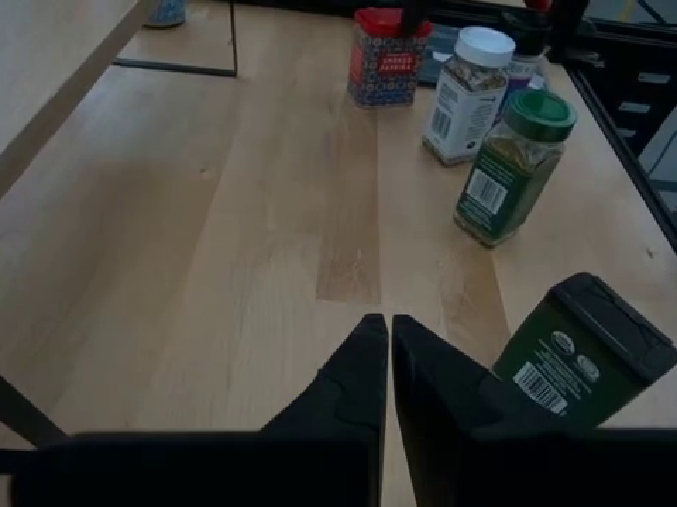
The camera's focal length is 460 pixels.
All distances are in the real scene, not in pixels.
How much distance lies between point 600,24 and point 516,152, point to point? 0.502 m
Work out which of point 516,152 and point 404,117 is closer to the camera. point 516,152
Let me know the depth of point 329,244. 0.334 m
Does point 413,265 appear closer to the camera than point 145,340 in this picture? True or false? false
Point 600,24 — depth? 0.636 m
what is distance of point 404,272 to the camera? 0.324 m
